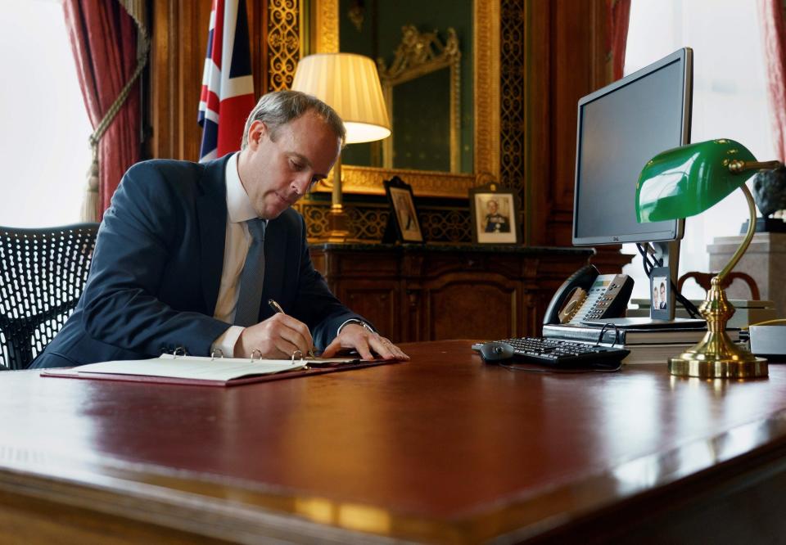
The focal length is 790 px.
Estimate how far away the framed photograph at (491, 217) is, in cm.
419.9
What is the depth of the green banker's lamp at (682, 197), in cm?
130.9
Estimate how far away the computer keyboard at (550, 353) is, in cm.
142.4
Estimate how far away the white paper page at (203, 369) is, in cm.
130.9
